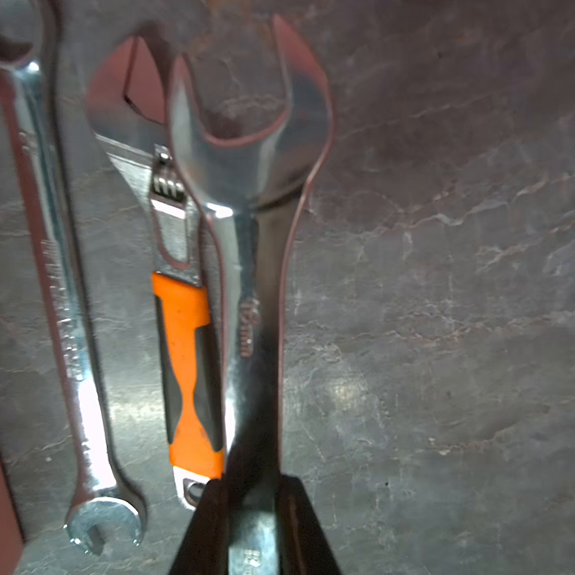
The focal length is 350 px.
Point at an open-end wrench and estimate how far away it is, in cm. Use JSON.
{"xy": [19, 65], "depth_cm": 13.8}
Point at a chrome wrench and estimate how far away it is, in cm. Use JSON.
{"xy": [127, 104], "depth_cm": 13.5}
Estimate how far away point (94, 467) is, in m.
0.189
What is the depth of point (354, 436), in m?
0.192
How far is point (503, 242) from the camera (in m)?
0.164
